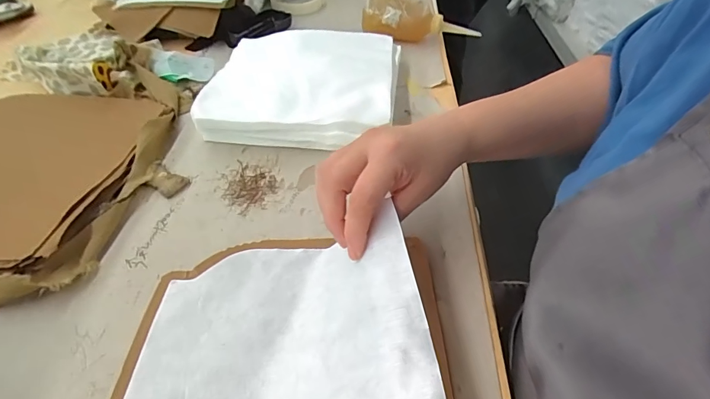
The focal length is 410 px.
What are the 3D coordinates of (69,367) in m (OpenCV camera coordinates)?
(-0.195, 0.115, 0.279)

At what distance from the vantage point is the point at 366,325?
0.262 metres

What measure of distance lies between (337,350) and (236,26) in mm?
557

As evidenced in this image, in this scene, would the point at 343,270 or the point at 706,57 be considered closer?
the point at 706,57

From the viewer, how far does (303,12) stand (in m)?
0.725

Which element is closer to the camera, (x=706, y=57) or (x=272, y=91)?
(x=706, y=57)

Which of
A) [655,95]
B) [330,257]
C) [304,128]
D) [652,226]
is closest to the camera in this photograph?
[652,226]

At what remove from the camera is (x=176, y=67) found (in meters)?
0.547

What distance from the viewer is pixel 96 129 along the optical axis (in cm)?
48.0

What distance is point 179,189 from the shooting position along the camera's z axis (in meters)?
0.399

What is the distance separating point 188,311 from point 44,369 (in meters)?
0.096

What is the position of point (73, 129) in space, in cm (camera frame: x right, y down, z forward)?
(-32.8, -8.2, 47.5)

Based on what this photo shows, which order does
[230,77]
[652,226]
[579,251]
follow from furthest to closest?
[230,77] > [579,251] > [652,226]

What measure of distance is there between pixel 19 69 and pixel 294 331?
544mm

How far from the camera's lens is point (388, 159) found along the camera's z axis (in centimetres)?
29.0

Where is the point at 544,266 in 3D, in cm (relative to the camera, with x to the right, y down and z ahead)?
(10.4, 3.7, 22.3)

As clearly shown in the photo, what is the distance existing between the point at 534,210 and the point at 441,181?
16.82 inches

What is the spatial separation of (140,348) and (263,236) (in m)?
0.126

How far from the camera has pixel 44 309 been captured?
0.308 m

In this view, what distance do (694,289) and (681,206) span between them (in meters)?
0.038

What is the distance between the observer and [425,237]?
0.361 metres

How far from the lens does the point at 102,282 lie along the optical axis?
1.070ft
